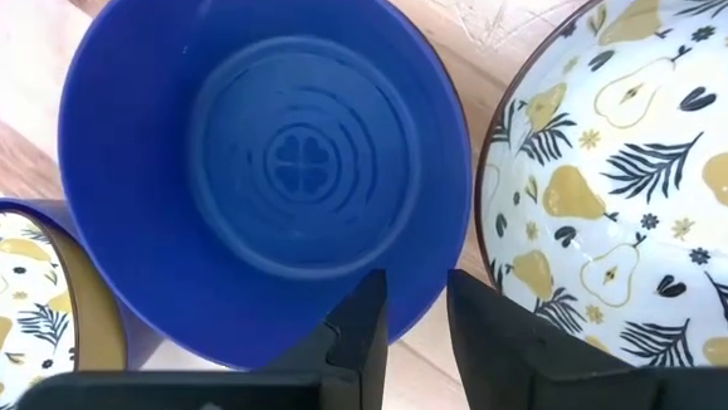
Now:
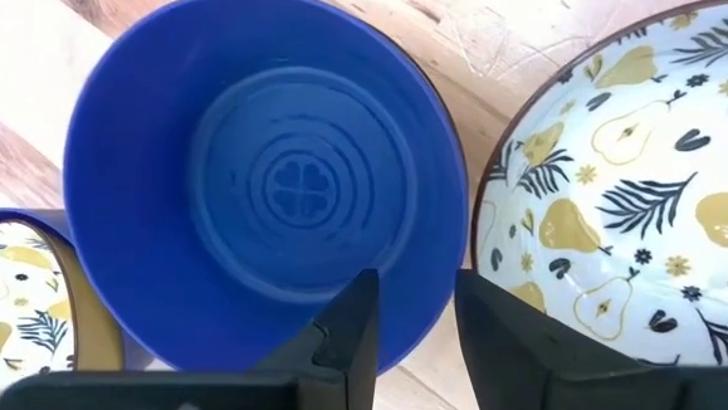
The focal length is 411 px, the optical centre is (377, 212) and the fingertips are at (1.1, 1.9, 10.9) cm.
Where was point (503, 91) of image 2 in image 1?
[502, 59]
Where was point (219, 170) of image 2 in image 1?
[219, 147]
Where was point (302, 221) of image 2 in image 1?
[304, 197]
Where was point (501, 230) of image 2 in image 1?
[504, 196]
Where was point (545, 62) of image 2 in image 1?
[544, 26]
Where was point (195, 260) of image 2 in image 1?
[195, 243]
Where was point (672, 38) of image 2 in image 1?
out of view
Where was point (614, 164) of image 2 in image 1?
[618, 127]
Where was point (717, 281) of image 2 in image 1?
[726, 242]
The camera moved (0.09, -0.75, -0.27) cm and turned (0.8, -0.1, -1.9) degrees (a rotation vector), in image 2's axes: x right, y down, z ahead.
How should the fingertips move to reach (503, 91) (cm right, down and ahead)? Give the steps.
In image 1: (502, 59)
Lens distortion: small
Without the rotation = (502, 59) rotated by (-0.8, 0.1, 1.9) degrees = (507, 70)
Shift in y = 70 - 91 = -21 px
Pixels from centre = 70 - 212 = -142 px
Depth = (focal length * move down - pixels from centre * move ahead) / shift = (411 * (-0.75) - (-142) * (-0.27)) / (-21) = (-308.25 - 38.34) / (-21) = -346.59 / (-21) = 16.5 cm
Right of the camera = (x - centre x) * depth / focal length = (503 - 377) * 16.5 / 411 = 5.1 cm
Down from the camera = (y - centre y) * depth / focal length = (91 - 212) * 16.5 / 411 = -4.9 cm
Offset = (right, down, depth) - fingertips = (5.1, -4.9, 16.5) - (1.1, 1.9, 10.9) = (4.0, -6.8, 5.6) cm
If I closed now, would that point be between the fingertips? no
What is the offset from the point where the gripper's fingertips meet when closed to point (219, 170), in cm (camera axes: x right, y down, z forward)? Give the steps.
In image 1: (219, 147)
Lens distortion: small
Without the rotation = (219, 147) rotated by (-0.8, 0.1, 1.9) degrees = (222, 148)
Shift in y = 148 - 170 = -22 px
Pixels from centre = 148 - 212 = -64 px
Depth = (focal length * move down - pixels from centre * move ahead) / shift = (411 * (-0.75) - (-64) * (-0.27)) / (-22) = (-308.25 - 17.28) / (-22) = -325.53 / (-22) = 14.8 cm
Right of the camera = (x - centre x) * depth / focal length = (219 - 377) * 14.8 / 411 = -5.7 cm
Down from the camera = (y - centre y) * depth / focal length = (170 - 212) * 14.8 / 411 = -1.5 cm
Offset = (right, down, depth) - fingertips = (-5.7, -1.5, 14.8) - (1.1, 1.9, 10.9) = (-6.8, -3.4, 3.9) cm
If I closed now, would that point be between the fingertips? no
